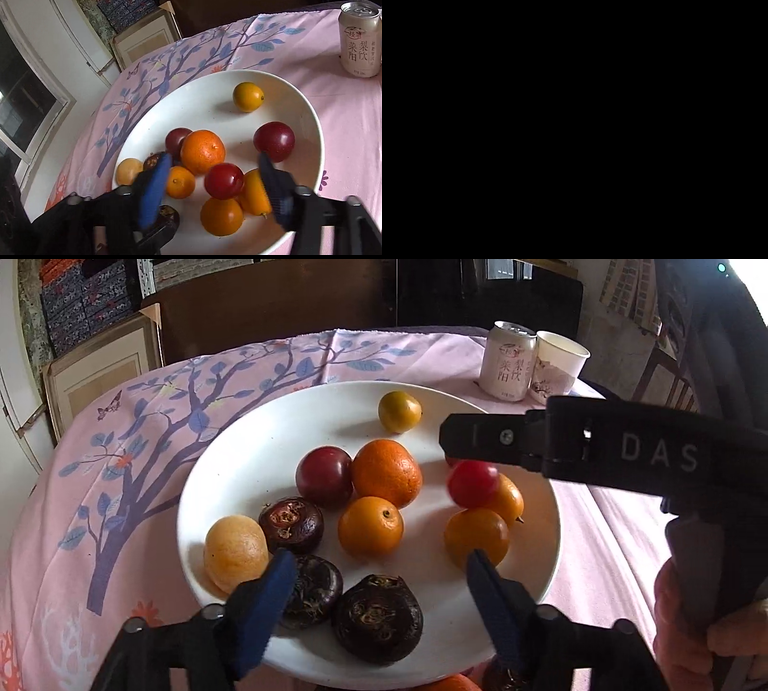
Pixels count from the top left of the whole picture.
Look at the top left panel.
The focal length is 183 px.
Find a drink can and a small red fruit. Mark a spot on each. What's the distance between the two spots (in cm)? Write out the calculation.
Drink can: at (360, 46), depth ≈ 15.7 cm
Small red fruit: at (224, 181), depth ≈ 12.0 cm
Gap in the image plane ≈ 21.0 cm
Depth gap = 15.7 − 12.0 = 3.7 cm
Straight-line distance = √(gap in the image plane² + depth gap²) = √(21.0² + 3.7²) = 21.3 cm
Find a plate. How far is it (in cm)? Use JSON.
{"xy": [311, 114], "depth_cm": 15.7}
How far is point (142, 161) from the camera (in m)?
0.243
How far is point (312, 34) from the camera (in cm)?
28.9
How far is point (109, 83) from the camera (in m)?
1.334
